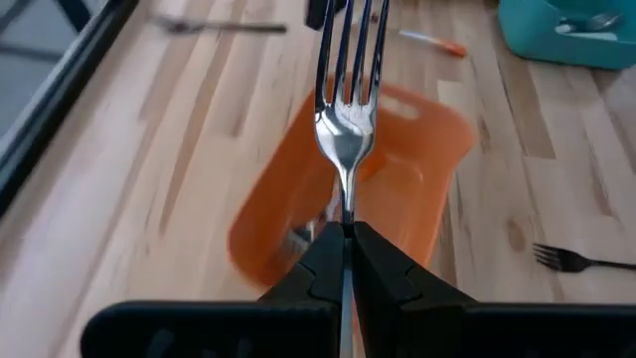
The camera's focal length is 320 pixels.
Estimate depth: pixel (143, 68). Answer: Around 37.7 centimetres.
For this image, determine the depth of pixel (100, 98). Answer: 35.1 centimetres from the camera.
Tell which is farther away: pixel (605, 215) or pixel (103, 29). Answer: It's pixel (103, 29).
